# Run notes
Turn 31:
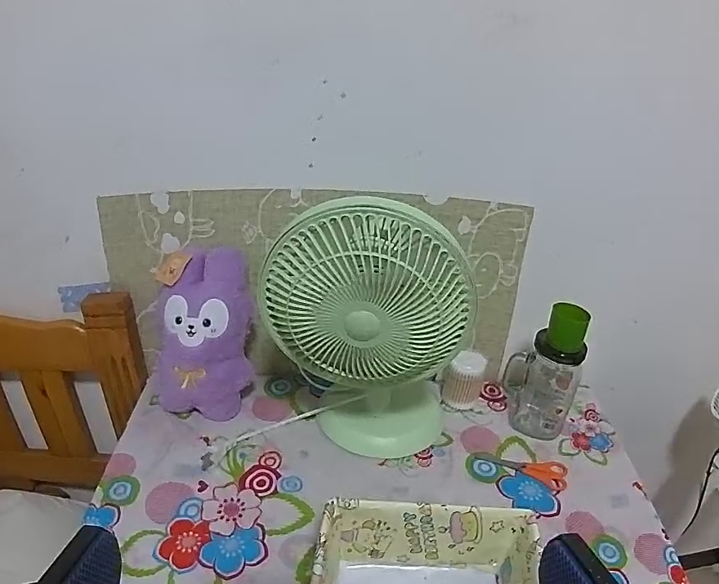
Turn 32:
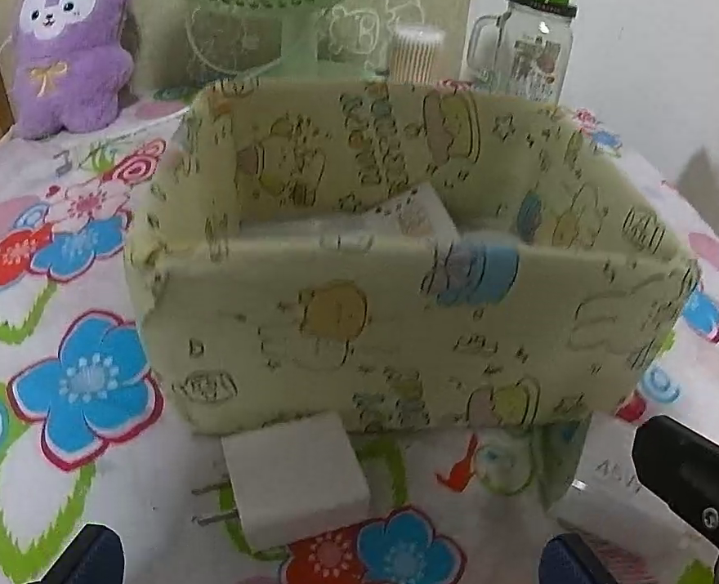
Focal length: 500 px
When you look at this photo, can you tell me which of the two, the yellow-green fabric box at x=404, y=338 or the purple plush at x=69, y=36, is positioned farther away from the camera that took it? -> purple plush
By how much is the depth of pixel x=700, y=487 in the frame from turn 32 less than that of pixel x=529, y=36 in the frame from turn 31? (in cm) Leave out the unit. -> 47.5
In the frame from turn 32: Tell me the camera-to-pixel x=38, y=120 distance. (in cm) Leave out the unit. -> 41.9
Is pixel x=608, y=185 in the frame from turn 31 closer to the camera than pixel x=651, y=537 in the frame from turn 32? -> no
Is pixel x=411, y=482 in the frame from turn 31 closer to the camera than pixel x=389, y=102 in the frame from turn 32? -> no
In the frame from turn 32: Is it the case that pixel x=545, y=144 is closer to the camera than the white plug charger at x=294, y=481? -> no
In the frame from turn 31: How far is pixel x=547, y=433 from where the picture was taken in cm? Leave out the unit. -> 64.0
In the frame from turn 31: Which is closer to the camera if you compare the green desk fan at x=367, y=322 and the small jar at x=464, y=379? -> green desk fan
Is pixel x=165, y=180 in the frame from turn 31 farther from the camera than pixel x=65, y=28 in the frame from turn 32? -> yes
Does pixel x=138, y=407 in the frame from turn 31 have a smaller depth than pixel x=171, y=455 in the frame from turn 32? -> no
